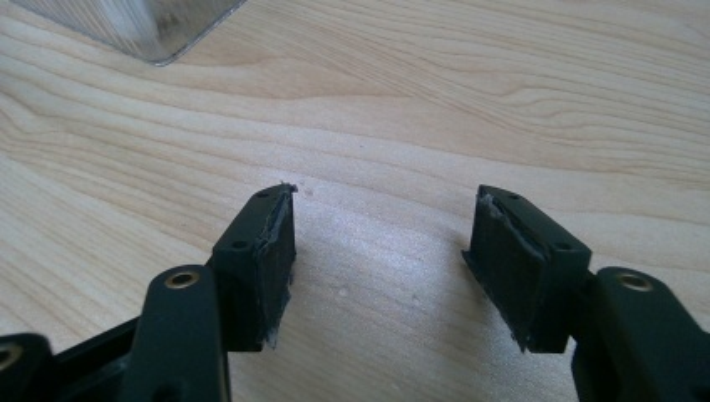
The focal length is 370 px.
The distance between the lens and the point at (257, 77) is 14.4 centimeters.
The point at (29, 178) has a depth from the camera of 12.1 centimeters.
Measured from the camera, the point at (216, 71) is 14.6 centimeters away.
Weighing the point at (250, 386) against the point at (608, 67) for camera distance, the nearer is the point at (250, 386).
